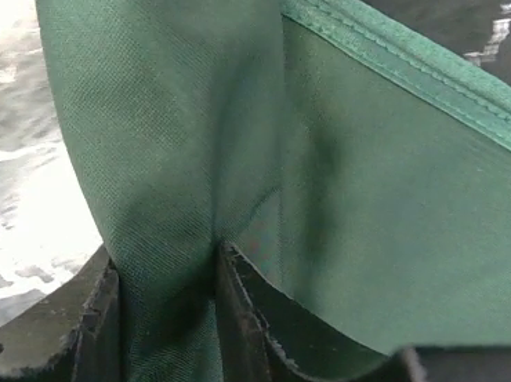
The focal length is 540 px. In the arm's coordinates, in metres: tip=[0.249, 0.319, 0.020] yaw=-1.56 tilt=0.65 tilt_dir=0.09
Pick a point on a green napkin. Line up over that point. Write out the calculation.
Green napkin: at (394, 204)
Spot straight below the gripper: (171, 252)
Error right in the image ≈ 0.062 m
Error up in the image ≈ 0.012 m
Image right, in the arm's axes = (cos(yaw), sin(yaw)) = (cos(-1.56), sin(-1.56)) = (0.011, -1.000)
Image up, in the arm's axes = (-sin(yaw), cos(yaw)) = (1.000, 0.011)
Move = error right * image right + error up * image up = 0.062 * (0.011, -1.000) + 0.012 * (1.000, 0.011) = (0.013, -0.062) m
Target = tip + move = (0.249, 0.319) + (0.013, -0.062) = (0.262, 0.257) m
Distance to move = sqrt(0.013^2 + (-0.062)^2) = 0.063 m
Already lined up (within 0.02 m)? 0.063 >= 0.02, so no
